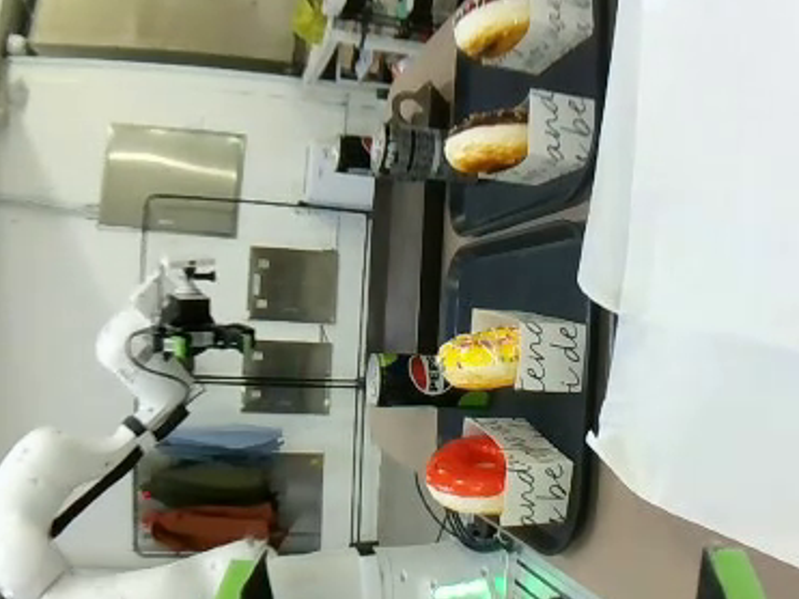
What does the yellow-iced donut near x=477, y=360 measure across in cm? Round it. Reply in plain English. My estimate is 4 cm.
